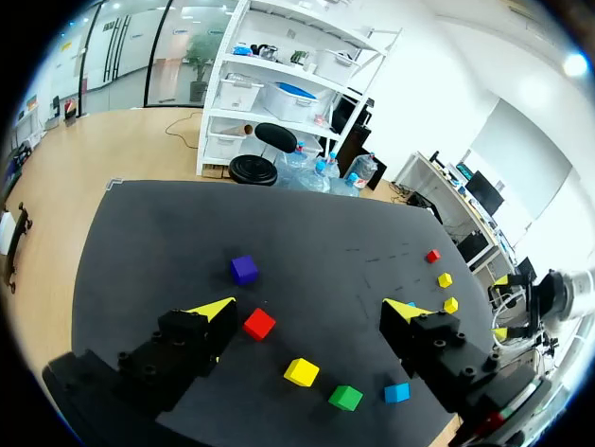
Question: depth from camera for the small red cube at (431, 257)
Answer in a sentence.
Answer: The small red cube at (431, 257) sits about 19.8 inches away.

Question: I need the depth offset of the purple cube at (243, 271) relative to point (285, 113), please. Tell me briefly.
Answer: Roughly -39.1 inches.

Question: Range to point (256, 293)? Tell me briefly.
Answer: Estimated at 11.0 inches.

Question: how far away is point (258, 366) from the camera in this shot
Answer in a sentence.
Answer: It's roughly 8.1 inches from the lens.

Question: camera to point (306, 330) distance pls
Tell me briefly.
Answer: About 10.3 inches from the camera.

